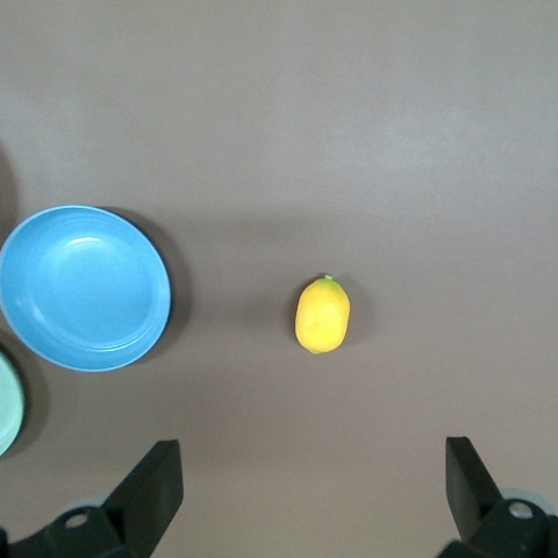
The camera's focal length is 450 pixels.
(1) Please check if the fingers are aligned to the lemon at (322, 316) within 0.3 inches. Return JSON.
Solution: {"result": false}
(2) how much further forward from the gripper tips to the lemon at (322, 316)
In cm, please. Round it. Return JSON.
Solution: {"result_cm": 33}
